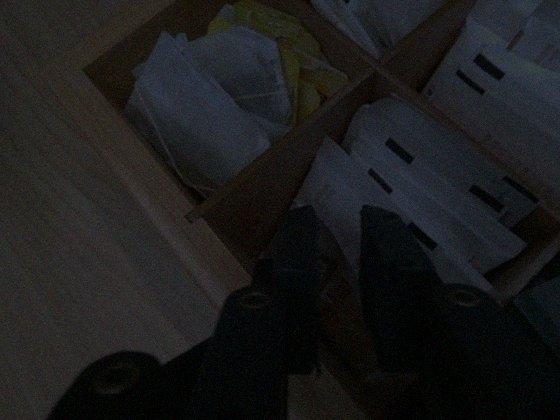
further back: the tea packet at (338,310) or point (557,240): the tea packet at (338,310)
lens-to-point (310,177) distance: 12.8 centimeters
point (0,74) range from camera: 23.8 centimeters
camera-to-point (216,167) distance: 13.0 centimeters
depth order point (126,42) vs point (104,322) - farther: point (104,322)
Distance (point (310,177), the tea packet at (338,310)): 4.4 centimeters
